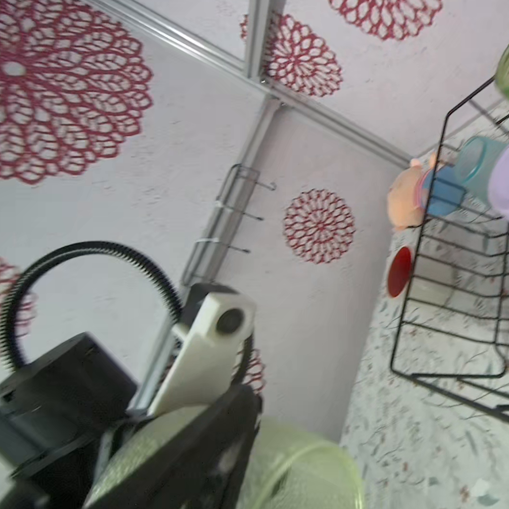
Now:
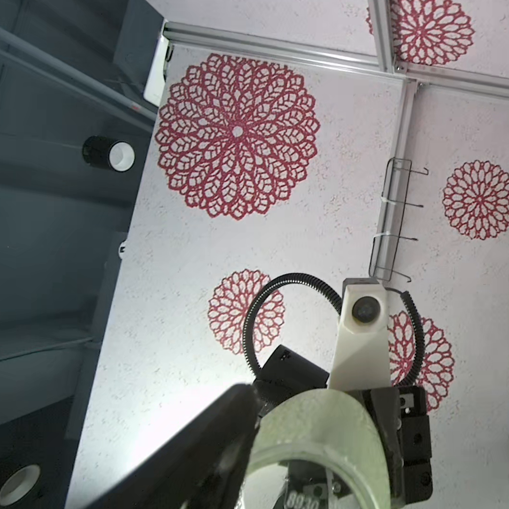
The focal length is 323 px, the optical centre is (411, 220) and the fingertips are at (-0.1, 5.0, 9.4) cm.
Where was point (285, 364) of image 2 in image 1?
[87, 359]
